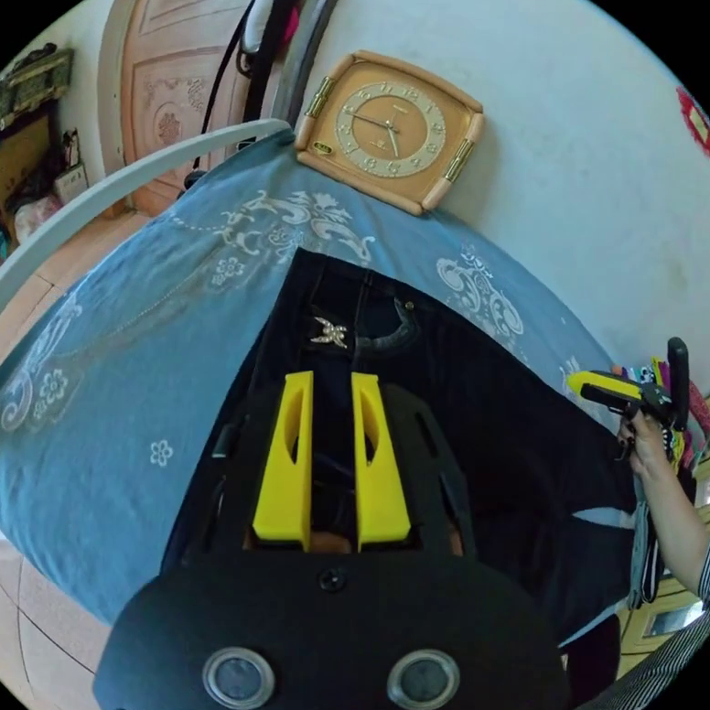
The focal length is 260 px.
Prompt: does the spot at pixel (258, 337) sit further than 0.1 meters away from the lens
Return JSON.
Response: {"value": true}

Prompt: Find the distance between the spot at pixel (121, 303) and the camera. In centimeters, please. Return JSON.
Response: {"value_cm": 22}

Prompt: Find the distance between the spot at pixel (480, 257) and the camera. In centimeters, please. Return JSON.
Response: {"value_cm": 60}

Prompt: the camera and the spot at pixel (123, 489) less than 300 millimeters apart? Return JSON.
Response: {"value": true}

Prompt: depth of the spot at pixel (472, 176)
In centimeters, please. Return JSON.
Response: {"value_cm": 58}

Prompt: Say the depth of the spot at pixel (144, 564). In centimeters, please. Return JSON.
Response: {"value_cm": 12}

